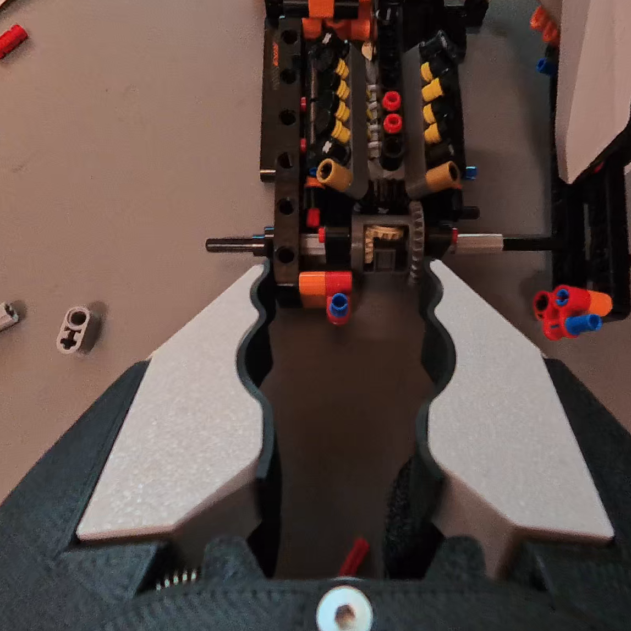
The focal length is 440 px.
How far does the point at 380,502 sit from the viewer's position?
0.471 feet

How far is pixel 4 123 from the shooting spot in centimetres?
17.2

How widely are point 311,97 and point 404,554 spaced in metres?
0.152

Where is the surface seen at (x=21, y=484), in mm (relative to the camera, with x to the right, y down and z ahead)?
(-44, 26, 72)

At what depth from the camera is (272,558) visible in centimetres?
13.9

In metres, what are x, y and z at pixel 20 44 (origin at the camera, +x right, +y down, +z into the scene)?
(-0.112, -0.105, 0.180)

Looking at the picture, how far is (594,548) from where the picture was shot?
58 mm

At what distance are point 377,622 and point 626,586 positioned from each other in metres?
0.032

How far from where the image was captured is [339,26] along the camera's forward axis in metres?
0.154

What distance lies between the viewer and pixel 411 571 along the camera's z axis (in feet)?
0.455

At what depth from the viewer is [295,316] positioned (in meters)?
0.157

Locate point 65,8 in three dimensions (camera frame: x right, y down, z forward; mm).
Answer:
(-98, -123, 184)

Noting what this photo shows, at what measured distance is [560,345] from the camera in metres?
0.156

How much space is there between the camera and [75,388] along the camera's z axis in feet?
0.495
